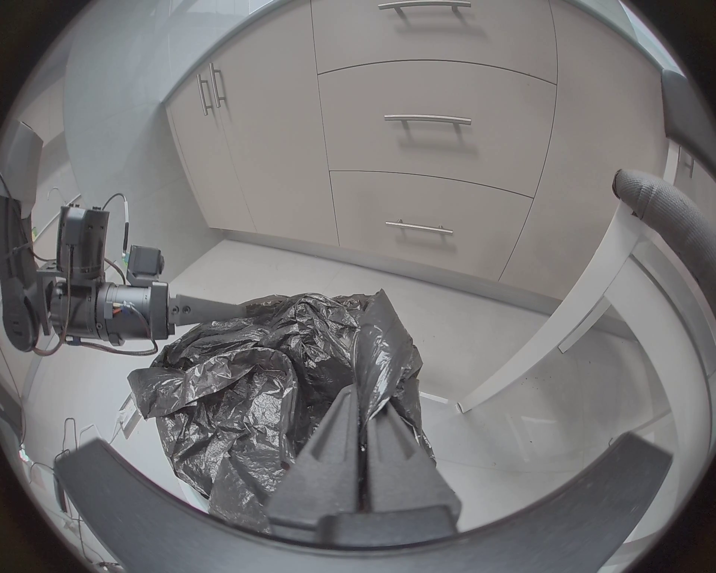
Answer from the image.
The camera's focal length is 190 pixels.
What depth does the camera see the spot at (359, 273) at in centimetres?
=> From the viewpoint of this photo, the spot at (359, 273) is 65.3 cm away.
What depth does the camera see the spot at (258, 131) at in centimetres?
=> From the viewpoint of this photo, the spot at (258, 131) is 40.0 cm away.
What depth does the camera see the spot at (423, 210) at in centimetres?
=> From the viewpoint of this photo, the spot at (423, 210) is 40.0 cm away.
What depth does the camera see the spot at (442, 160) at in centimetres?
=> From the viewpoint of this photo, the spot at (442, 160) is 31.4 cm away.
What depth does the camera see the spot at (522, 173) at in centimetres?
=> From the viewpoint of this photo, the spot at (522, 173) is 25.7 cm away.
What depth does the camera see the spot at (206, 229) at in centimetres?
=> From the viewpoint of this photo, the spot at (206, 229) is 82.5 cm away.
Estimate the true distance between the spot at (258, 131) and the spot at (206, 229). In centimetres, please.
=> The distance separating the spot at (258, 131) and the spot at (206, 229) is roughly 68.4 cm.
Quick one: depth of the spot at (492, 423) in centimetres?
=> The spot at (492, 423) lies at roughly 29.5 cm from the camera.
